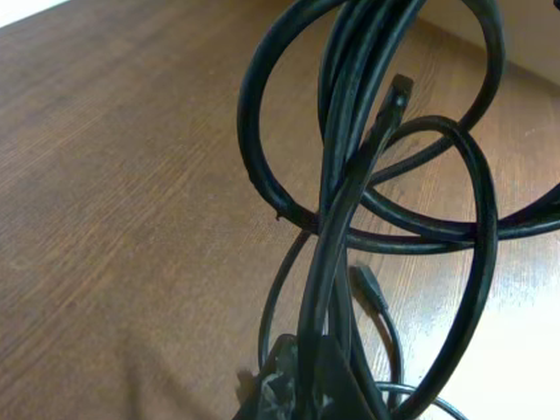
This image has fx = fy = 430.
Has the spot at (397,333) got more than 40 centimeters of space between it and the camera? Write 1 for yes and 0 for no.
0
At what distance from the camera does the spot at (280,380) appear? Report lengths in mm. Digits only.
72
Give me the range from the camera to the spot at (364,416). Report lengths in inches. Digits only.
2.4
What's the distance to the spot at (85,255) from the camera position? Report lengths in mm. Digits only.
303
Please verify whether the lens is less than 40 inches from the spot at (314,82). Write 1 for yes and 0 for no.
1
